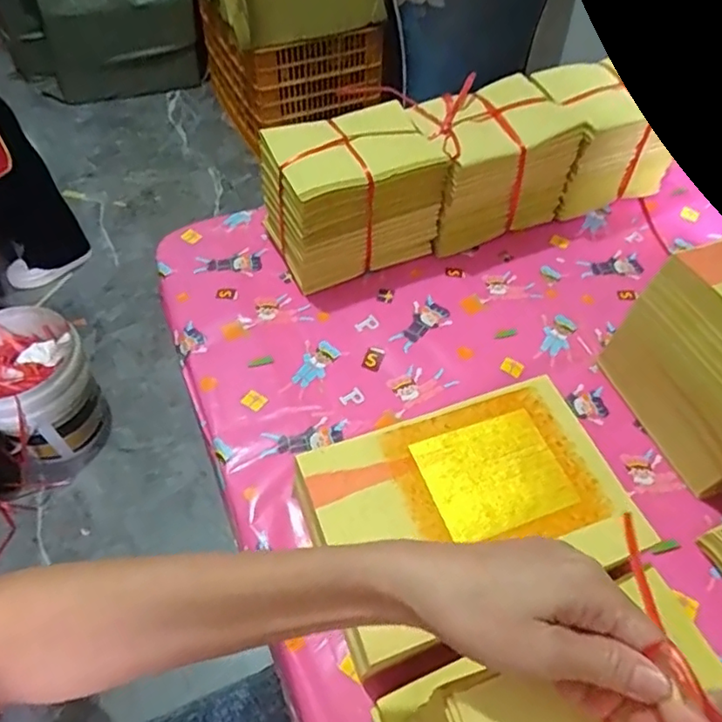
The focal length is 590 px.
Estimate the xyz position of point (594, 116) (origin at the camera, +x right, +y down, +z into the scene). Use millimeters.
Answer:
(256, -269, 648)

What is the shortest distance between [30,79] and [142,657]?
2.42m

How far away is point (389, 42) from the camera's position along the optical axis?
1.75 meters

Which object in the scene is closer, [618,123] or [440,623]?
[440,623]

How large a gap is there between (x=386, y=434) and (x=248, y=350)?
0.624 feet

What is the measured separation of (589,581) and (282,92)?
1806mm

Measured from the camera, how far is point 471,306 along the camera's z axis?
25.47 inches

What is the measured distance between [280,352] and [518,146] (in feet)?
1.08

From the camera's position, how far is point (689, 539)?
1.633ft

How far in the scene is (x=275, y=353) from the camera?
59.6 cm

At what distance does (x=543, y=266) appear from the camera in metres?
0.68

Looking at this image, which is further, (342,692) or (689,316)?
(689,316)

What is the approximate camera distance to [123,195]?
6.066ft

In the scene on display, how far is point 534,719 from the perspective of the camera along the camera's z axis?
0.905ft

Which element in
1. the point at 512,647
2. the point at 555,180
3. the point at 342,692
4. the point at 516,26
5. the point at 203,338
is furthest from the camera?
the point at 516,26

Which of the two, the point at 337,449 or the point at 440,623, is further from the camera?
the point at 337,449

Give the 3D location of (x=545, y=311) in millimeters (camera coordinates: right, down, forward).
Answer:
(201, -54, 642)

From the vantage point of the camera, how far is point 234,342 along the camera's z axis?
0.60m

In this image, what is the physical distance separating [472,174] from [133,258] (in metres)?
1.35

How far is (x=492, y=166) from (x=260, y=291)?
0.916 feet

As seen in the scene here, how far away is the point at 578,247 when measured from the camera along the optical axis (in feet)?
2.33

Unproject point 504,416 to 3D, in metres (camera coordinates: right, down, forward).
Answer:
(0.120, 0.046, 0.494)

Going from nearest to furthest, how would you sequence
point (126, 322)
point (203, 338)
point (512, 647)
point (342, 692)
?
1. point (512, 647)
2. point (342, 692)
3. point (203, 338)
4. point (126, 322)
